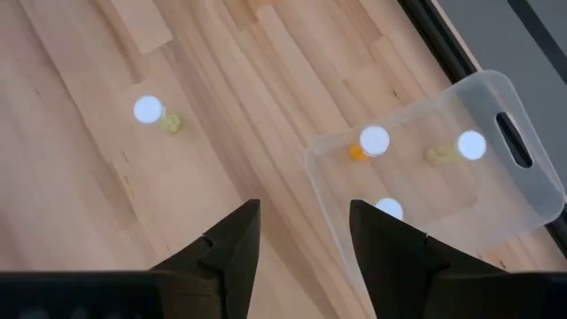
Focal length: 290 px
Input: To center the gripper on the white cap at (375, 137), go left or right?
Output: Right
